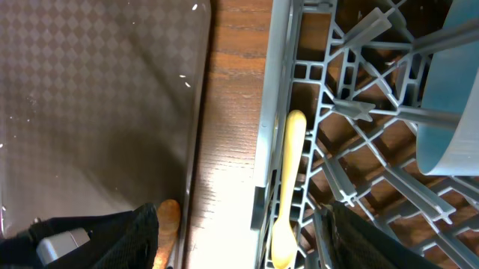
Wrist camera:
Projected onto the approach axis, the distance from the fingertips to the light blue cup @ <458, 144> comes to 2.3 centimetres.
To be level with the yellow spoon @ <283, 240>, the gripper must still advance 10.4 centimetres.
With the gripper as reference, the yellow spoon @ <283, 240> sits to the right.
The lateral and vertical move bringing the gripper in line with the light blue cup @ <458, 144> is 9.7 centimetres to the right and 2.3 centimetres up.
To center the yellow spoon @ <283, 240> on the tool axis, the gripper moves 4.5 centimetres to the right and 12.7 centimetres down.
